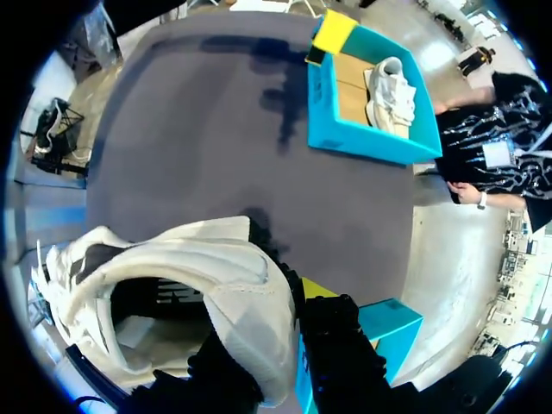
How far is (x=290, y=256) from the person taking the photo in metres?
0.386

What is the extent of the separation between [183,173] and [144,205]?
12.5 centimetres

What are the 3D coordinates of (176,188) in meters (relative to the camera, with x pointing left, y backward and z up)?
(0.240, -0.336, 0.051)

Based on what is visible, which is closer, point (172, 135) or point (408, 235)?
point (172, 135)

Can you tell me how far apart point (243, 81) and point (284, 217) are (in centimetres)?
34.8

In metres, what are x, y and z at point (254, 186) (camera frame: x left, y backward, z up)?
(0.070, -0.367, 0.052)

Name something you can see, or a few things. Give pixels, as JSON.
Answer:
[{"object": "white shoe", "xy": [221, 281]}]

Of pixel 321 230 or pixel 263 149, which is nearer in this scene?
pixel 263 149

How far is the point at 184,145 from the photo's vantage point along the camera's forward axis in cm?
33.5

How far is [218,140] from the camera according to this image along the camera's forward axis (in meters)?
0.349

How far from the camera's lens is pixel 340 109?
1.283 ft

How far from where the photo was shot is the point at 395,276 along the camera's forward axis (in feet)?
1.464

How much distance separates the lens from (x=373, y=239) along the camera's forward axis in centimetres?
42.4

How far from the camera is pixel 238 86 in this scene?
13.79 inches

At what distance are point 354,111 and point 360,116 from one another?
0.018 meters

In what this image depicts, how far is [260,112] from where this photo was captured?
0.363 m

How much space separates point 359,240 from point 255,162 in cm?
30.0
